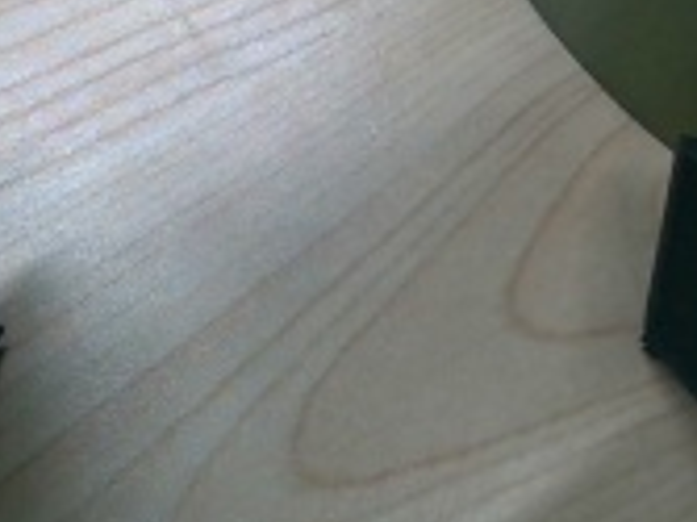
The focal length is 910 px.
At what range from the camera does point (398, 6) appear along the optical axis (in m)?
0.122

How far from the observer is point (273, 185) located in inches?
4.36

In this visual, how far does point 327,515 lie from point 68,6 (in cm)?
7.3

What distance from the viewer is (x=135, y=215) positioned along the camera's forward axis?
4.24 inches

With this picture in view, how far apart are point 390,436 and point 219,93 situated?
4.7 cm

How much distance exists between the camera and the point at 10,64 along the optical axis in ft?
0.370

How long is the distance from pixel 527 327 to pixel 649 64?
0.115 feet

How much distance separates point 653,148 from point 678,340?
32 millimetres

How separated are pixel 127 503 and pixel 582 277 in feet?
0.190

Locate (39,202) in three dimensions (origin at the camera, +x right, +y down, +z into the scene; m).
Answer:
(-0.038, -0.007, 0.107)

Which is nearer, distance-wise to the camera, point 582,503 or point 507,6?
point 582,503

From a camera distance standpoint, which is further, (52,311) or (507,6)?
(507,6)

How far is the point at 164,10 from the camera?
118 millimetres

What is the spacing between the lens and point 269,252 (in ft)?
0.353

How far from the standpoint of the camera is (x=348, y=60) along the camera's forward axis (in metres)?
0.118

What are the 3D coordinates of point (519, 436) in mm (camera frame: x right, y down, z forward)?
(18, 19, 105)

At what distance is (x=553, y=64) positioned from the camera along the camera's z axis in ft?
0.396

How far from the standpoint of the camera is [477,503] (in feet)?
0.334

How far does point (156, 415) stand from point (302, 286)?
22 millimetres

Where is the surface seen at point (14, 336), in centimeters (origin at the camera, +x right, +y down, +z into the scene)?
(-3.9, 0.9, 10.2)
